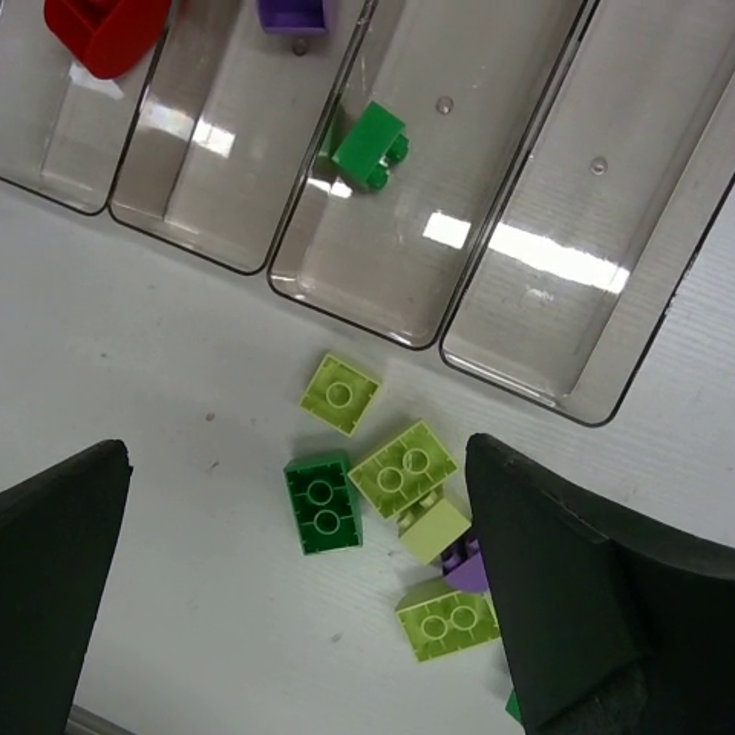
If I want a cropped picture showing the purple lego at column 464, row 574 without the dark green lego at column 322, row 493, should I cut from the right or left side?
Left.
If the image were flipped left-to-right, on which side of the dark green lego at column 322, row 493 would the purple lego at column 464, row 574 be, right or left?
Left.
If the picture were flipped upside down, would the purple lego at column 464, row 574 be above the green brick at column 414, row 463?
Yes.
